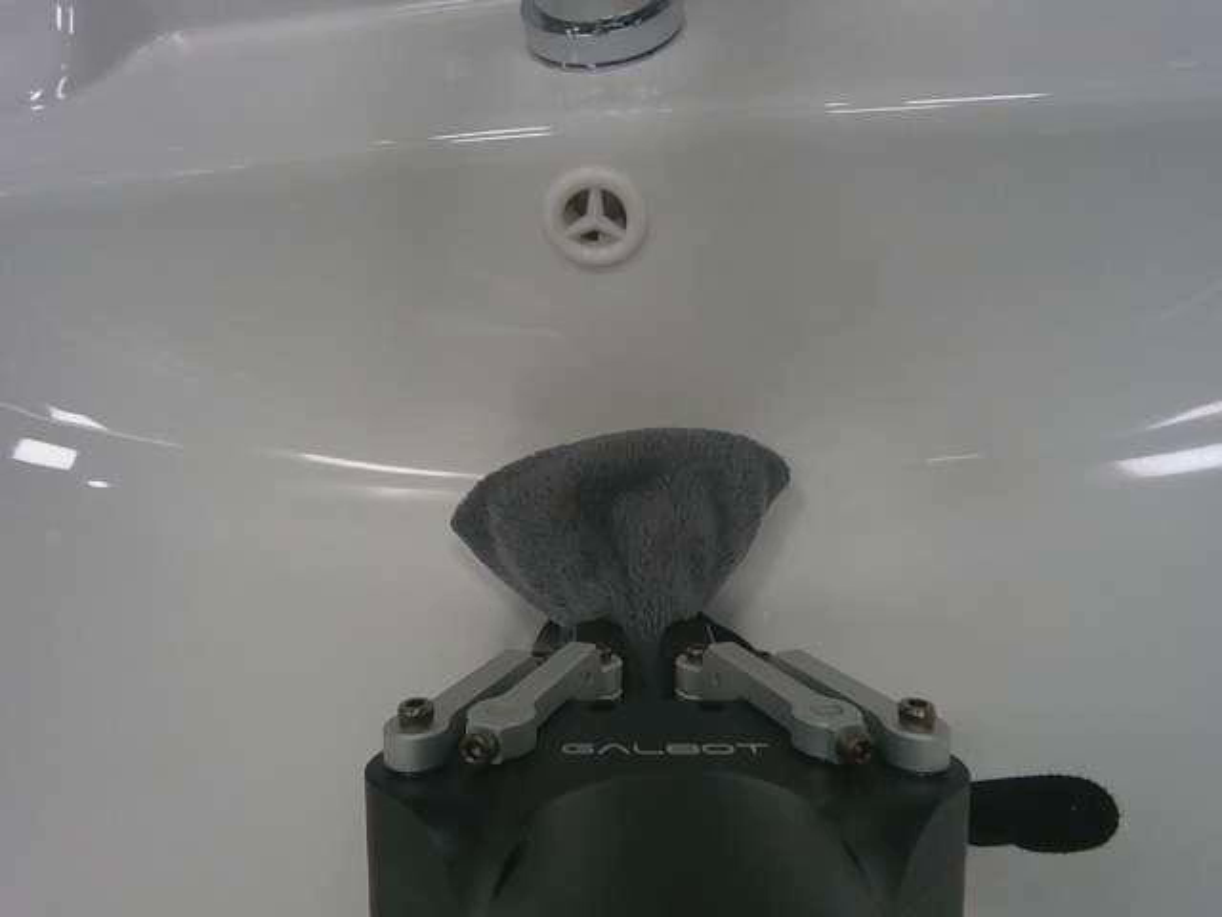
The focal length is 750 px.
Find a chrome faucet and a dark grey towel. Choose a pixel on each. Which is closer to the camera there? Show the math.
Chrome faucet: at (569, 33), depth ≈ 22.6 cm
Dark grey towel: at (621, 526), depth ≈ 18.6 cm
Depths: 18.6 < 22.6
Closer: dark grey towel
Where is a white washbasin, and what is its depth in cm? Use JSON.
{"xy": [927, 268], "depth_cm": 21.1}
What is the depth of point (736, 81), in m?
0.21
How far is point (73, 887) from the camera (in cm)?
20.6
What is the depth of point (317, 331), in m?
0.24
